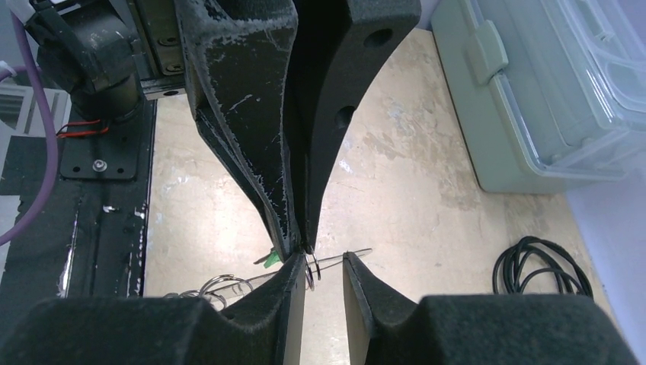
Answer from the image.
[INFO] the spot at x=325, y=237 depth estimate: 42.5 centimetres
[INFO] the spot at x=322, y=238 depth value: 42.3 centimetres
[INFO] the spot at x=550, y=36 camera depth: 44.7 centimetres
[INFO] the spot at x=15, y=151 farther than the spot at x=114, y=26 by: 5.4 centimetres
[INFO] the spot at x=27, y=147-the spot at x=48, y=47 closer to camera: the spot at x=48, y=47
